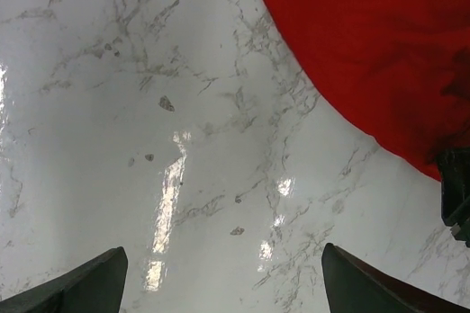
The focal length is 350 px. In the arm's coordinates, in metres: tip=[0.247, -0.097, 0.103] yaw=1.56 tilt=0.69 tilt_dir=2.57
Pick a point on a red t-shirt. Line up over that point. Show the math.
Red t-shirt: pixel (384, 66)
Going straight down, the gripper lands at: (166, 197)
Offset right in the picture ≈ 0.161 m
Offset up in the picture ≈ 0.085 m
Picture right, in the arm's axes = (cos(yaw), sin(yaw)) = (cos(1.56), sin(1.56)) = (0.011, 1.000)
Picture up, in the arm's axes = (-sin(yaw), cos(yaw)) = (-1.000, 0.011)
Move = offset right × picture right + offset up × picture up = 0.161 × (0.011, 1.000) + 0.085 × (-1.000, 0.011) = (-0.083, 0.162) m
Goal = tip + move = (0.247, -0.097) + (-0.083, 0.162) = (0.164, 0.065) m
Length of the move = √((-0.083)² + 0.162²) = 0.182 m
Lined up already (within 0.02 m)? 0.182 ≥ 0.02, so no
